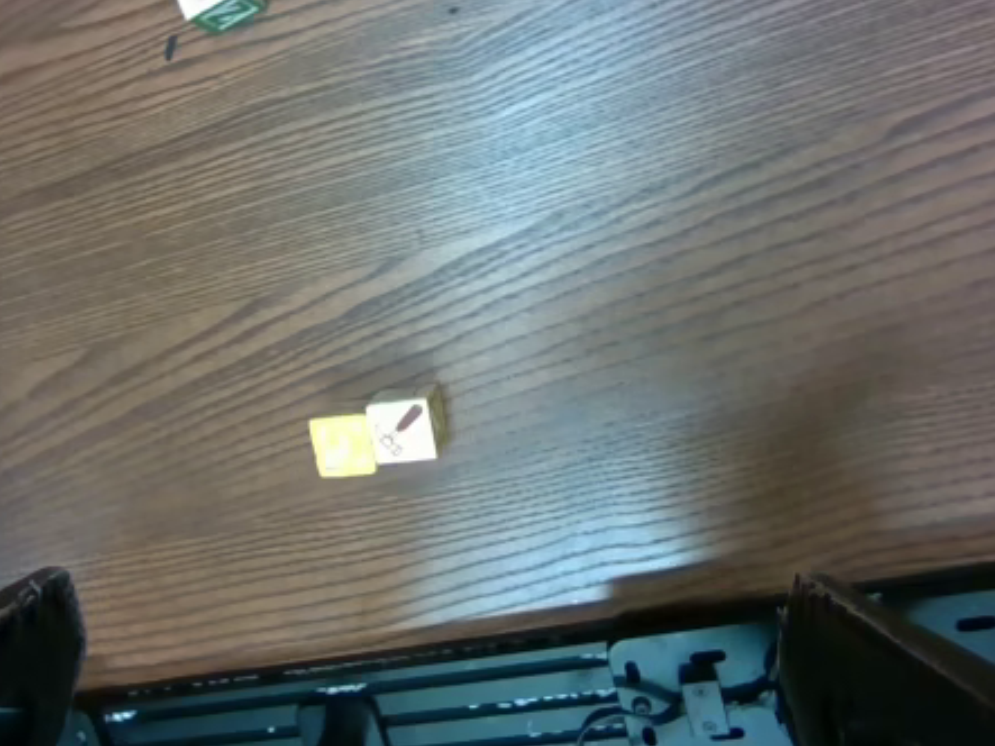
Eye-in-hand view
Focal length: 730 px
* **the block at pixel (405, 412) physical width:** 34 millimetres
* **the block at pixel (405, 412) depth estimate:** 342 millimetres
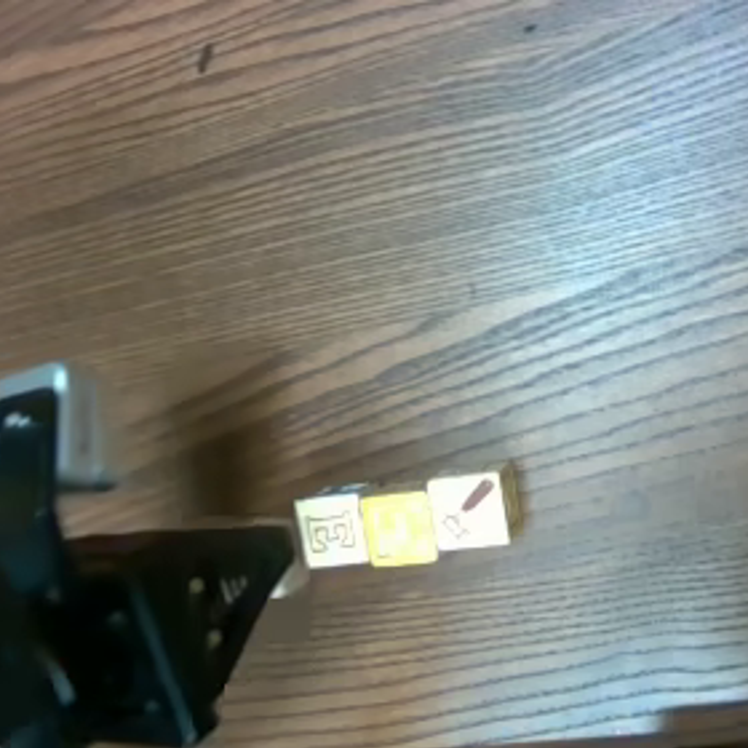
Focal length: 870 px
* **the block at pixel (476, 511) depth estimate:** 349 millimetres
